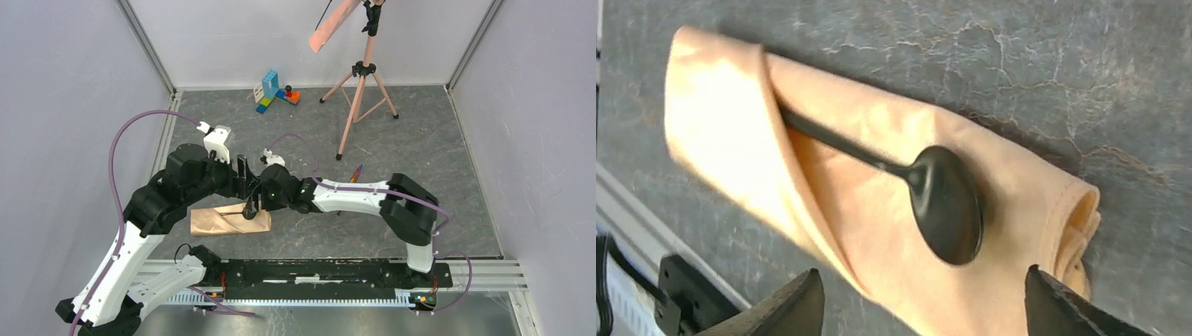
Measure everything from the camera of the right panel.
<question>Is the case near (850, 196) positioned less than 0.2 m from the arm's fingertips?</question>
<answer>yes</answer>
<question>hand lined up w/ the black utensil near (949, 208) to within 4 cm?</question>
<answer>yes</answer>
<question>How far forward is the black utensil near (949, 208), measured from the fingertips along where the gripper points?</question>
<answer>4.7 cm</answer>
